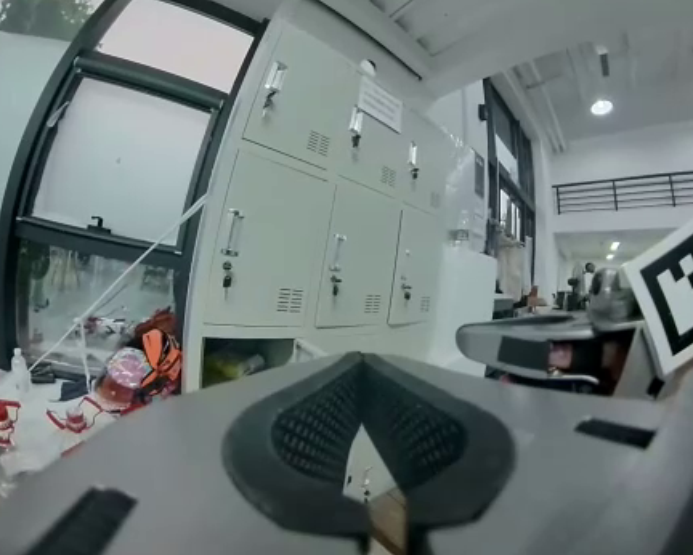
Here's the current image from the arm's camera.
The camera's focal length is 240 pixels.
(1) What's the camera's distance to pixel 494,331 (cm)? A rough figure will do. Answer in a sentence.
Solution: Pixel 494,331 is at a depth of 16 cm.
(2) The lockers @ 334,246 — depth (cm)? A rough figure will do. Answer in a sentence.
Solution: The lockers @ 334,246 is at a depth of 71 cm.
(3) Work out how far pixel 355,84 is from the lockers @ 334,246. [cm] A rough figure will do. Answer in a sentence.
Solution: Pixel 355,84 and the lockers @ 334,246 are 57 cm apart.
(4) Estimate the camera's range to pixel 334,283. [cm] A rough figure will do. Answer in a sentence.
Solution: The distance between the lens and pixel 334,283 is 72 cm.
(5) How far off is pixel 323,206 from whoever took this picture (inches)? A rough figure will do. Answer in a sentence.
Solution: The z-distance from the camera to pixel 323,206 is 26 in.
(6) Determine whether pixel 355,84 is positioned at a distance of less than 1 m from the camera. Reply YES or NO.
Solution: YES
